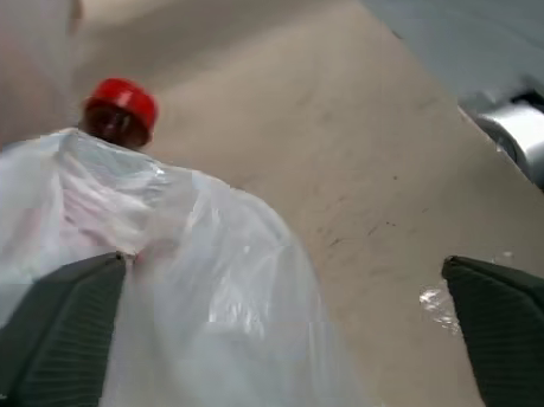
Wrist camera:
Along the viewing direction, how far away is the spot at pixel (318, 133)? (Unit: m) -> 0.194 m
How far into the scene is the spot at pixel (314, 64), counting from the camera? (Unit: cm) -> 21.3 cm
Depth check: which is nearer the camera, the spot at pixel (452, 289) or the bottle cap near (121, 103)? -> the spot at pixel (452, 289)
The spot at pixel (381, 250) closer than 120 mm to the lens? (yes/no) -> no
